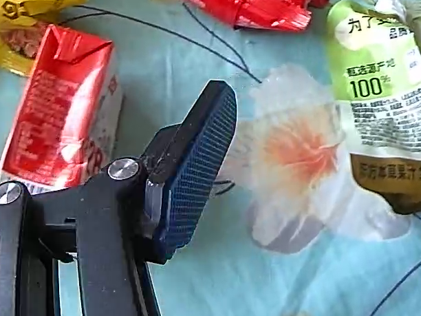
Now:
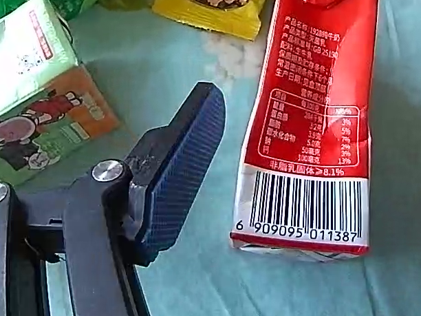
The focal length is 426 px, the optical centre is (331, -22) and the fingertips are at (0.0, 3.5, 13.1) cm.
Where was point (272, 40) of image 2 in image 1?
[29, 87]
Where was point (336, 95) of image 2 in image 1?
[69, 129]
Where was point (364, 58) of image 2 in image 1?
[92, 102]
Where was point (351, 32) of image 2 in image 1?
[86, 81]
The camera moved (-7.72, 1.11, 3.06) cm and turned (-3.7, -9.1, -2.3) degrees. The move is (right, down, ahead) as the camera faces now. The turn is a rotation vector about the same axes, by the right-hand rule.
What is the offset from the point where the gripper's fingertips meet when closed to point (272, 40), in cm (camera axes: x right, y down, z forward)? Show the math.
Match in image 1: (29, 87)
Lens distortion: too large to triangulate
Estimated depth ≈ 11.3 cm
Right of the camera = (x - centre x) * depth / focal length = (272 - 331) * 11.3 / 426 = -1.6 cm
Down from the camera = (y - centre y) * depth / focal length = (40 - (-22)) * 11.3 / 426 = 1.6 cm
From the fingertips = (right, down, depth) - fingertips = (-1.6, 1.6, 11.3) - (0.0, 3.5, 13.1) = (-1.6, -1.9, -1.8) cm
If I closed now, would that point be between the fingertips? no
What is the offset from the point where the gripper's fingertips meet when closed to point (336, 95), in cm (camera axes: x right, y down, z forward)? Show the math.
Match in image 1: (69, 129)
Lens distortion: too large to triangulate
Estimated depth ≈ 11.0 cm
Right of the camera = (x - centre x) * depth / focal length = (336 - 331) * 11.0 / 426 = 0.1 cm
Down from the camera = (y - centre y) * depth / focal length = (95 - (-22)) * 11.0 / 426 = 3.0 cm
From the fingertips = (right, down, depth) - fingertips = (0.1, 3.0, 11.0) - (0.0, 3.5, 13.1) = (0.1, -0.5, -2.1) cm
If I closed now, would that point be between the fingertips? yes
